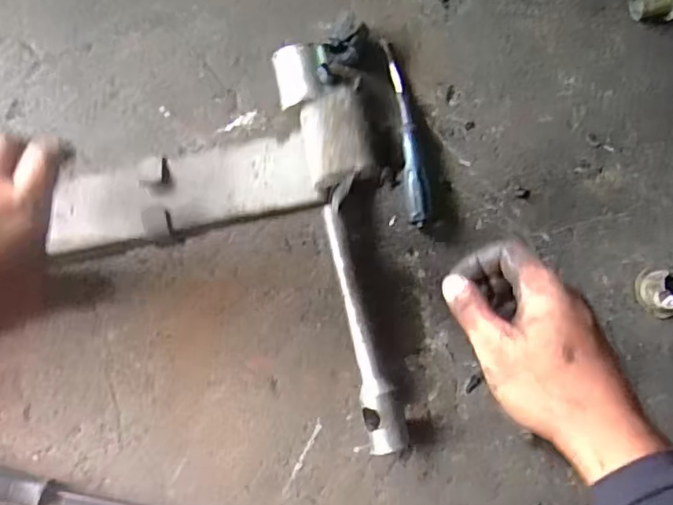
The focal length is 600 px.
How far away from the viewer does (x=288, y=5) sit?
25.57 inches

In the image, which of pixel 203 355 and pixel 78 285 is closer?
pixel 78 285

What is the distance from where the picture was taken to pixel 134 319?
59.3cm

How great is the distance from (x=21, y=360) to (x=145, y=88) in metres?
0.294

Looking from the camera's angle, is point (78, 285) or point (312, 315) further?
point (312, 315)

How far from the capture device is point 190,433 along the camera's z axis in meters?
0.586

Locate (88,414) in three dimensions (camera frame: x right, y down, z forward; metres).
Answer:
(-0.235, 0.153, 0.580)

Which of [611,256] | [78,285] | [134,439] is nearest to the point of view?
[78,285]

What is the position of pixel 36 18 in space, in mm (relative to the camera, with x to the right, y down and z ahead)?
(-308, -241, 632)

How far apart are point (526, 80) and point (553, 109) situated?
0.044 metres

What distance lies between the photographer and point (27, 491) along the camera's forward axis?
0.543m

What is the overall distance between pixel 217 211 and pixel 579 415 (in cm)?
31.6

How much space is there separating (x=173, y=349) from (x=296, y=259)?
149 mm

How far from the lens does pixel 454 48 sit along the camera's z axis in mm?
662

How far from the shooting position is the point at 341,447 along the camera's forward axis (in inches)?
23.25

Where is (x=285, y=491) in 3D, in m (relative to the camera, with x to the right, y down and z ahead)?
(-0.049, 0.230, 0.582)

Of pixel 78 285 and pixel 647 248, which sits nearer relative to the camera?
pixel 78 285

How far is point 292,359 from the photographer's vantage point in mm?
600

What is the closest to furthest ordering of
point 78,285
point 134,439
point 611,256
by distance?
point 78,285
point 134,439
point 611,256

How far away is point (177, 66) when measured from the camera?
2.089ft

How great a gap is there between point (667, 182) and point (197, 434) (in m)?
0.563

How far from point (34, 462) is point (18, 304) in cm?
26.4

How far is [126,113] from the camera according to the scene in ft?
2.054
